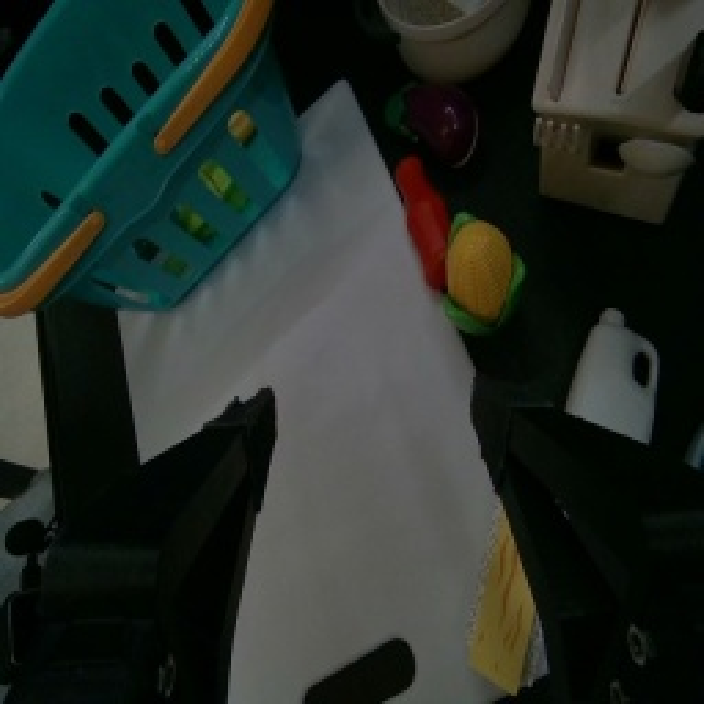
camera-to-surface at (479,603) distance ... 22 centimeters
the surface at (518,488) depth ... 12 centimeters
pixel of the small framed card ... Not in frame
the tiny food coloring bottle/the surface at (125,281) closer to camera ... Tiny food coloring bottle not found
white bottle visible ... Yep
